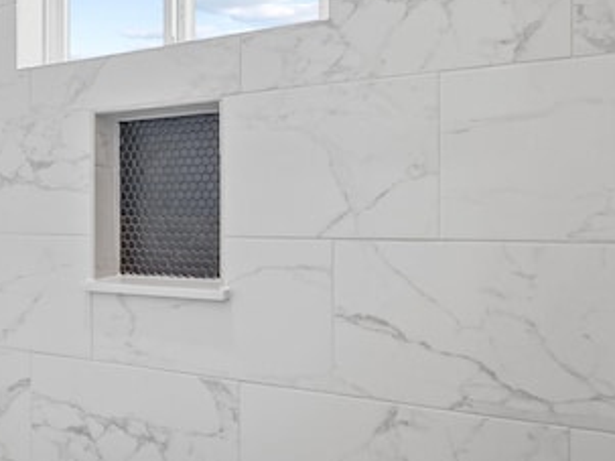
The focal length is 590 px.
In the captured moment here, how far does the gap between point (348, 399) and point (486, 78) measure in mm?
634

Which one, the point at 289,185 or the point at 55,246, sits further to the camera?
the point at 55,246

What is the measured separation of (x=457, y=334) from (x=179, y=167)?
723 millimetres

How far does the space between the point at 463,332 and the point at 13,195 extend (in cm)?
113

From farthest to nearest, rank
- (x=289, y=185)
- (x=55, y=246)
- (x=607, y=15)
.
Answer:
1. (x=55, y=246)
2. (x=289, y=185)
3. (x=607, y=15)

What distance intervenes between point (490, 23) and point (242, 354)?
78 centimetres

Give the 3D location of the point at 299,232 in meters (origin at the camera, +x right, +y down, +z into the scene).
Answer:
(-0.02, 0.00, 1.18)

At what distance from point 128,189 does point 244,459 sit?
0.70 m

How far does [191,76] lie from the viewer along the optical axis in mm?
1263

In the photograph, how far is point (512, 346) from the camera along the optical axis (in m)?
1.05

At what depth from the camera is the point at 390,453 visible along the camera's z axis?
1124 mm

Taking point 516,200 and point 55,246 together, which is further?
point 55,246

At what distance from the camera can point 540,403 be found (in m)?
1.04

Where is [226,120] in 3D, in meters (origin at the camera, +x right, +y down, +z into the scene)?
(-0.18, -0.23, 1.23)

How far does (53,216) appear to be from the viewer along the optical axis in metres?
1.40

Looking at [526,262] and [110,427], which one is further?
[110,427]

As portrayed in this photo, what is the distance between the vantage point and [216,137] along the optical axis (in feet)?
4.37

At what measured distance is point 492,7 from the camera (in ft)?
3.45

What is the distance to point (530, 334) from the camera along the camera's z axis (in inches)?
41.1

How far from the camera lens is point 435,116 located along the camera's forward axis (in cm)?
109

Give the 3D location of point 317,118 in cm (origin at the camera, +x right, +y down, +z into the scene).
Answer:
(1, -22, 116)

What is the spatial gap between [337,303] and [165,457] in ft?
1.81

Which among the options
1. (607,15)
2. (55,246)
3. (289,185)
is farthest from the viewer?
(55,246)
